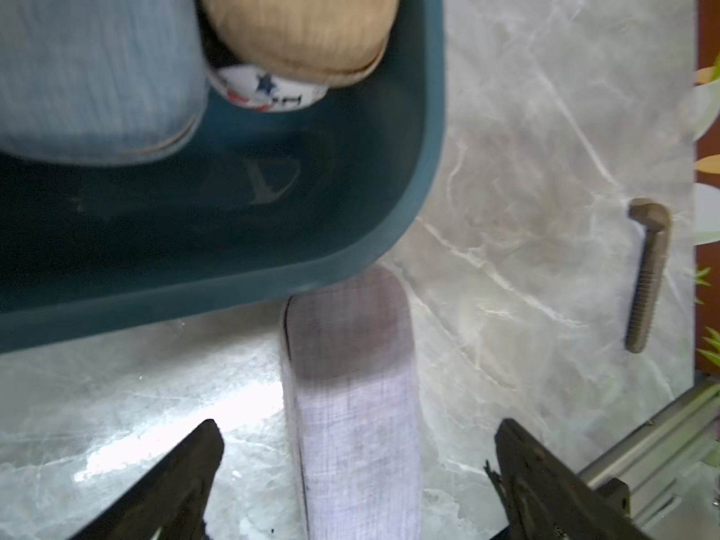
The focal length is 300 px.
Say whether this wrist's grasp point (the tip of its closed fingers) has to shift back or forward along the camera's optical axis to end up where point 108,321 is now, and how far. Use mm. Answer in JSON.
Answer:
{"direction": "back", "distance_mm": 30}

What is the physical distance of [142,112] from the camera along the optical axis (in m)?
0.072

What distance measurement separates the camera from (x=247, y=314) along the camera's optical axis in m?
0.146

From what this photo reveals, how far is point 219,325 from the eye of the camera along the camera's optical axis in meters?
0.141

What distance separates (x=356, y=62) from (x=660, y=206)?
1.046ft

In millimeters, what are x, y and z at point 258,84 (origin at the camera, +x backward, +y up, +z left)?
(-113, 66, 38)

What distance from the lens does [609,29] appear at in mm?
237

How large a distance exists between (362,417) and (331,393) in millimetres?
19

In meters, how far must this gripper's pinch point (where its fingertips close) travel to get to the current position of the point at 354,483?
0.058

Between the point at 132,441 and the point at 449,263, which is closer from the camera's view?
the point at 132,441

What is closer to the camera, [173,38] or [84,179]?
[173,38]

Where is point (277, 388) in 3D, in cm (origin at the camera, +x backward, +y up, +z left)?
(-15.5, -5.7, 4.2)

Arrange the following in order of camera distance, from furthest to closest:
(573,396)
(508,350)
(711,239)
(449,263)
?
(711,239) > (573,396) > (508,350) > (449,263)

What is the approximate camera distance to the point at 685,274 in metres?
0.317

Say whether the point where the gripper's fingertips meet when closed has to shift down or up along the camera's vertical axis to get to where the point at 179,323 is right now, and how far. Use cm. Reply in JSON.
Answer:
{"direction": "up", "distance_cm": 2.7}

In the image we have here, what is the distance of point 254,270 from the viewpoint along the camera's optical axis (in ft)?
0.256

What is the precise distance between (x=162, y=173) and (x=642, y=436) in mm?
449

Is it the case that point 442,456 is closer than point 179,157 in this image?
No

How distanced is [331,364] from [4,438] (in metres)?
0.127

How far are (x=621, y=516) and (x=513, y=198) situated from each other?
0.183m

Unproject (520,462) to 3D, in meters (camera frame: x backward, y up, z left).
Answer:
(-0.082, -0.048, -0.043)

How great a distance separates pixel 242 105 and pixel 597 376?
0.332m

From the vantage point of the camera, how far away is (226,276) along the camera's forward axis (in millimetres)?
75

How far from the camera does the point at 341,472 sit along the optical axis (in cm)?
13.4

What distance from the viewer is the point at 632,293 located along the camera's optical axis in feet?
0.921

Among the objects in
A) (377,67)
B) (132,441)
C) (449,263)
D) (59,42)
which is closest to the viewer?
(59,42)

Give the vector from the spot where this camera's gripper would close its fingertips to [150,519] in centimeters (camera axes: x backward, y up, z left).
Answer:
(3.1, -0.1, 4.4)
